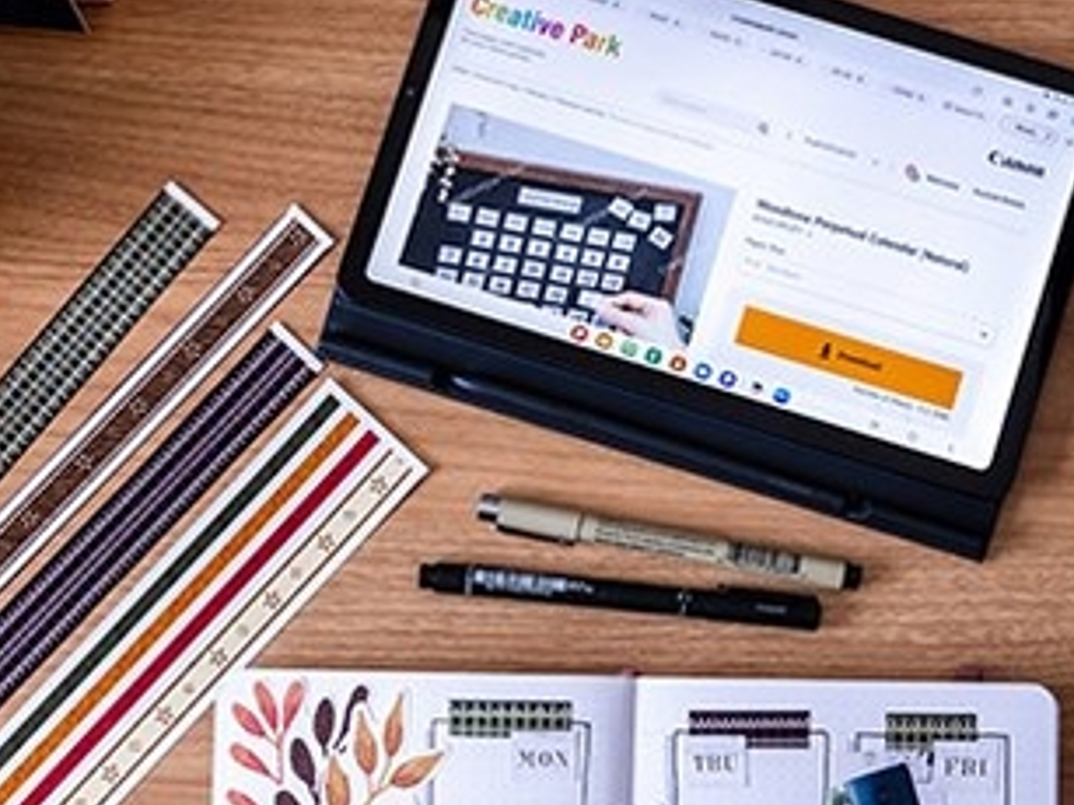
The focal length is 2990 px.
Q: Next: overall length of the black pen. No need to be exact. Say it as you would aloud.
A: fourteen centimetres
